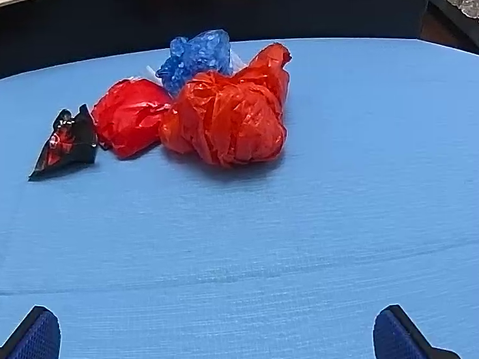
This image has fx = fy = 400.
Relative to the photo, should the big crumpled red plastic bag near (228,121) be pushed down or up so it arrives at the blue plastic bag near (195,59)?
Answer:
up
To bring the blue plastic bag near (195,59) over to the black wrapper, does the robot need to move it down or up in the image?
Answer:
down
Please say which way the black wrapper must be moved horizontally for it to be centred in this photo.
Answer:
right
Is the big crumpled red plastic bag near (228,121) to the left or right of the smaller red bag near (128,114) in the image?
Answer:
right
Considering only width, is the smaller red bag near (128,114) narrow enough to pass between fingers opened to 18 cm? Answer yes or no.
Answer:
Yes.
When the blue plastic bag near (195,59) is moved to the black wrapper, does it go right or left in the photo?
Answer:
left
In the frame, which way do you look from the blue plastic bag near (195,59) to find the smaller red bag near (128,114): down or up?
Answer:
down
